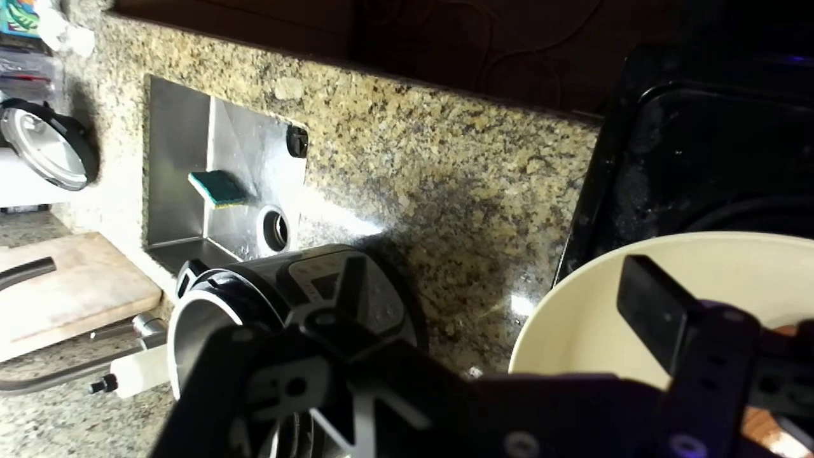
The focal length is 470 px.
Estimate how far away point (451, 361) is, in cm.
54.3
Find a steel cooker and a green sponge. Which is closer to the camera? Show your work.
Steel cooker: at (305, 280), depth ≈ 44.5 cm
Green sponge: at (219, 187), depth ≈ 103.3 cm
Comparison: 44.5 < 103.3
Closer to the camera: steel cooker
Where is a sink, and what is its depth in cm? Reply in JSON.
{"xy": [241, 146], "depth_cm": 102.1}
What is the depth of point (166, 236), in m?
1.090
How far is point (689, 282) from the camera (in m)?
0.306
